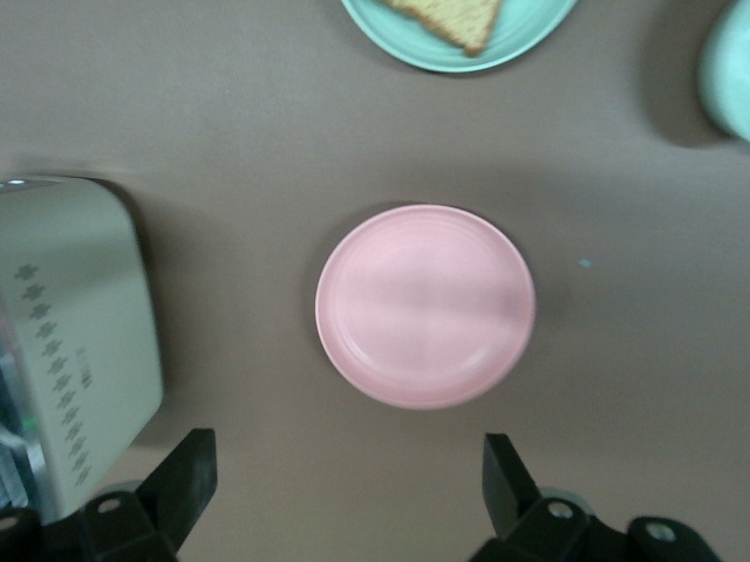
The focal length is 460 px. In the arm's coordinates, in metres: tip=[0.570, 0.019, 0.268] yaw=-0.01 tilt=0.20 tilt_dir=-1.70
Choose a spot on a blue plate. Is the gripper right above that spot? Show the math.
Blue plate: pixel (527, 22)
Going straight down, the gripper lands at: (373, 270)
Error right in the picture ~ 0.123 m
Error up in the picture ~ 0.199 m
Picture right, in the arm's axes = (cos(yaw), sin(yaw)) = (cos(-0.01), sin(-0.01)) = (1.000, -0.010)
Picture up, in the arm's axes = (-sin(yaw), cos(yaw)) = (0.010, 1.000)
Move = error right * picture right + error up * picture up = 0.123 * (1.000, -0.010) + 0.199 * (0.010, 1.000) = (0.125, 0.198) m
Goal = tip + move = (0.570, 0.019) + (0.125, 0.198) = (0.695, 0.217) m
Length of the move = sqrt(0.125**2 + 0.198**2) = 0.234 m
Lined up (within 0.02 m)? 0.234 >= 0.02, so no
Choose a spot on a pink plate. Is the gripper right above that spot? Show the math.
Pink plate: pixel (425, 297)
Going straight down, the gripper lands at: (373, 270)
Error right in the picture ~ 0.049 m
Error up in the picture ~ -0.028 m
Picture right, in the arm's axes = (cos(yaw), sin(yaw)) = (cos(-0.01), sin(-0.01)) = (1.000, -0.010)
Picture up, in the arm's axes = (-sin(yaw), cos(yaw)) = (0.010, 1.000)
Move = error right * picture right + error up * picture up = 0.049 * (1.000, -0.010) + (-0.028) * (0.010, 1.000) = (0.049, -0.028) m
Goal = tip + move = (0.570, 0.019) + (0.049, -0.028) = (0.619, -0.009) m
Length of the move = sqrt(0.049**2 + (-0.028)**2) = 0.056 m
Lined up (within 0.02 m)? 0.056 >= 0.02, so no
